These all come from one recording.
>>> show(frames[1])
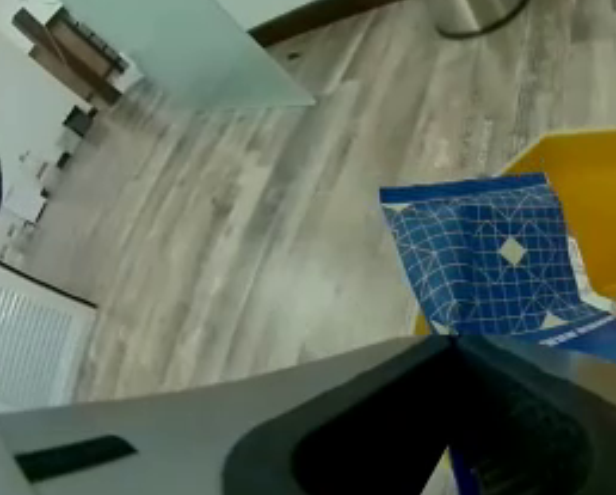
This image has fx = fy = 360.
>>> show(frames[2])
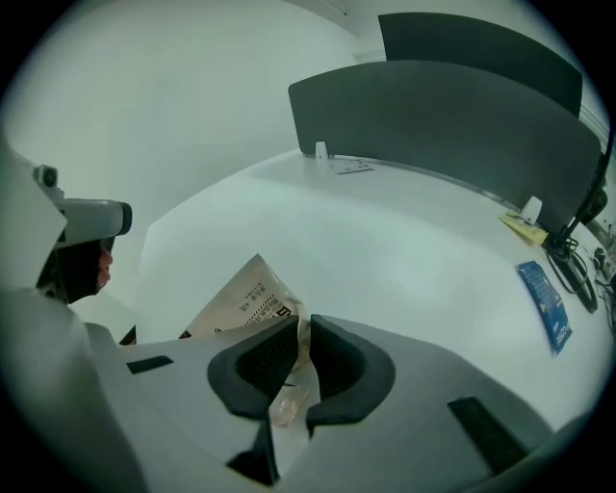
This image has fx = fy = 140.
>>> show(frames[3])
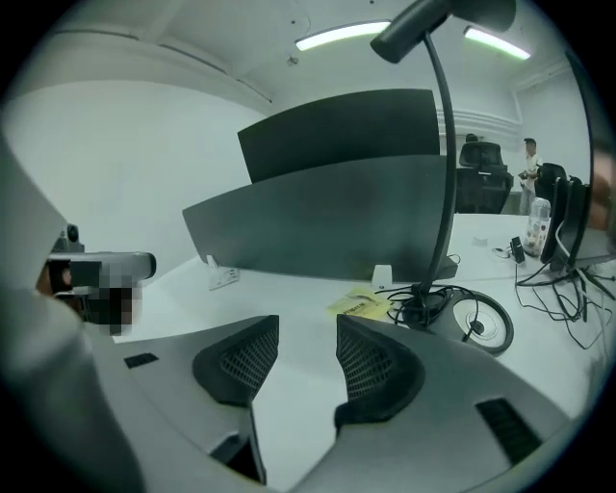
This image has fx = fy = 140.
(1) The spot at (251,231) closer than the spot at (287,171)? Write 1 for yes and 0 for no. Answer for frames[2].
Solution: 1
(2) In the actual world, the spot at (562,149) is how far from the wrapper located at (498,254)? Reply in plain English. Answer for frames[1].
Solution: It's about 117mm.
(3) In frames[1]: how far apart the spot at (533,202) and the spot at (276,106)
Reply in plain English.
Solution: Approximately 1058mm.
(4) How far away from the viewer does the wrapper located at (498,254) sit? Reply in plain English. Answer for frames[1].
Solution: Looks like 124mm.
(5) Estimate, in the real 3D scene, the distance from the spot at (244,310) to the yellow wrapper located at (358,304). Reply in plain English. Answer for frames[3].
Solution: Close to 244mm.
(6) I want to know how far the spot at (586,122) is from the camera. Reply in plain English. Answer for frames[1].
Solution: The spot at (586,122) sits about 410mm away.
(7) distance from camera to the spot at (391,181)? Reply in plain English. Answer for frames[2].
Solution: The camera is 262mm from the spot at (391,181).
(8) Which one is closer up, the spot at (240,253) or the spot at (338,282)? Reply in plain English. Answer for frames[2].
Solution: The spot at (338,282) is nearer the lens.
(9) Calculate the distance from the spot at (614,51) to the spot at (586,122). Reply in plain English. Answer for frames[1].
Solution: About 172mm, straight-line.
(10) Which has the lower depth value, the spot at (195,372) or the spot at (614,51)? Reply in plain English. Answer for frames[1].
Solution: Looks like the spot at (614,51).
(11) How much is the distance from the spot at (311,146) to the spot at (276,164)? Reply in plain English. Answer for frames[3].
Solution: That's roughly 127mm.
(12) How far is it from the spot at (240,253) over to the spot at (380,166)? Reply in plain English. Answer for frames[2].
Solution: 386mm or so.
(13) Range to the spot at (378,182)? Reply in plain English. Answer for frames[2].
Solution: Depth: 265mm.
